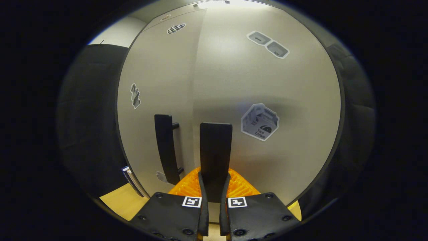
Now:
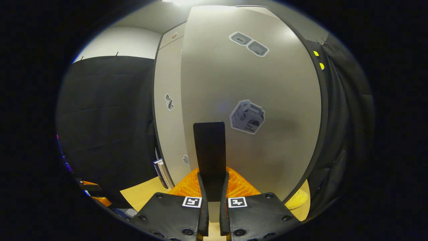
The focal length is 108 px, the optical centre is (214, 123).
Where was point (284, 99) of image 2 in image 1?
[300, 107]
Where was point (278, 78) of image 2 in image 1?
[297, 84]
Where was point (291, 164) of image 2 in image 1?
[294, 169]
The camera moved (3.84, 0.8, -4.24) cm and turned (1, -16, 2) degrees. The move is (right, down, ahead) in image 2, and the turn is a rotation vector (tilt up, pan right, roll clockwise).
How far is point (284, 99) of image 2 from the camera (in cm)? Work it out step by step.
Same point in image 1: (300, 107)
Lens distortion: too large to triangulate
Depth by eye ≈ 10.7 cm
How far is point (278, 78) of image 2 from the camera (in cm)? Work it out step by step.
Same point in image 1: (297, 84)
Lens distortion: too large to triangulate
Depth by eye ≈ 10.4 cm
